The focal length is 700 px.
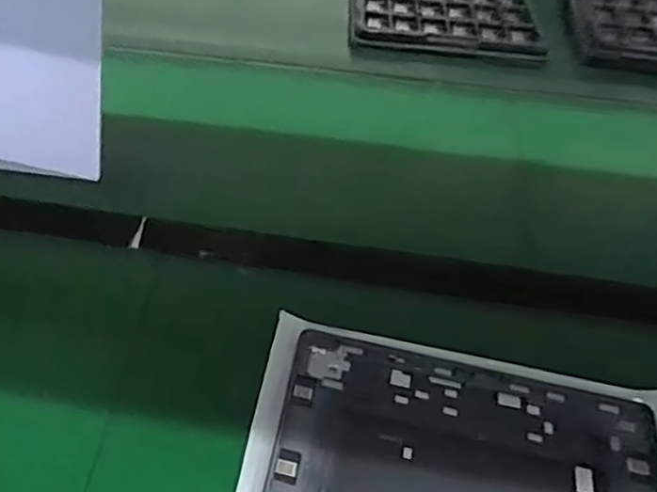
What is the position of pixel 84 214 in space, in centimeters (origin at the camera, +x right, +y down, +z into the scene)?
(-22.0, -3.0, 61.0)

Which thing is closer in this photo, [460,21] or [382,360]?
[382,360]

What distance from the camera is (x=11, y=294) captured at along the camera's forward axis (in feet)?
1.786

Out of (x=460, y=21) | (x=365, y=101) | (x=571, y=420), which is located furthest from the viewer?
(x=460, y=21)

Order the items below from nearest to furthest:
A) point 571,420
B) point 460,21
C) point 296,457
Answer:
point 296,457 → point 571,420 → point 460,21

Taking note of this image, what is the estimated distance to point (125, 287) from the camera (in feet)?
1.887

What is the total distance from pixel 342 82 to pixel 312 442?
49.8 cm

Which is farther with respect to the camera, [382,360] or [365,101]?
[365,101]

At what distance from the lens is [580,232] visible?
27.75 inches

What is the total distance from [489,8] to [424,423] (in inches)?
26.52

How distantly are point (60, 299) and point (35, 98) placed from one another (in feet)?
0.528

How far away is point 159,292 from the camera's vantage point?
22.65 inches

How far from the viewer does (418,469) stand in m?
0.486

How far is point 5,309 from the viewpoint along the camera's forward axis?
532mm

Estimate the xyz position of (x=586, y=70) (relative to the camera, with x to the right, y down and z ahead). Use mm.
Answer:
(270, -183, 920)

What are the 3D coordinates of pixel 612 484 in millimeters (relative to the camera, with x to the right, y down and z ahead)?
(183, 164, 504)

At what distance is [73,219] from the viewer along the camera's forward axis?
61.0cm

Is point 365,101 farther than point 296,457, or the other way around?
point 365,101

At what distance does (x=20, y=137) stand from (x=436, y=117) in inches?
17.97

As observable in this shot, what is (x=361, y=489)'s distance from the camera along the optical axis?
0.465 meters

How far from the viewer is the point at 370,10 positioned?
0.978m

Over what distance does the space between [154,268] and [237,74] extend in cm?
34.5

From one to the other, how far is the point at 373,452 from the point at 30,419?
0.245 meters
